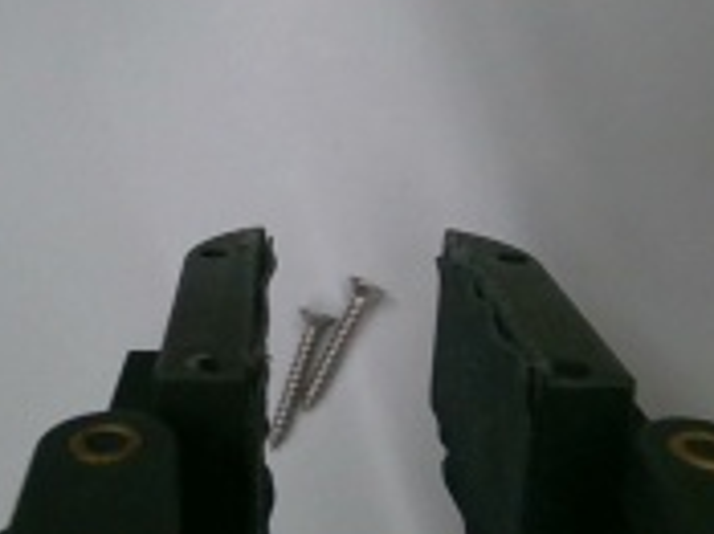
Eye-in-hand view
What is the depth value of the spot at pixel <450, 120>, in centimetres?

I'd say 16.8 cm.

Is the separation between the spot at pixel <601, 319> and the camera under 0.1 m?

No

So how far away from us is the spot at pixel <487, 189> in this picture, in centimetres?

Its depth is about 16.4 cm.

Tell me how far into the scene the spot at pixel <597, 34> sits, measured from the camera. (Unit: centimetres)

That's 17.1 cm.

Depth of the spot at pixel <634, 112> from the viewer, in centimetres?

It's 16.6 cm away.

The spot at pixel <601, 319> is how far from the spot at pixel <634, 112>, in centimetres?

roughly 3.9 cm

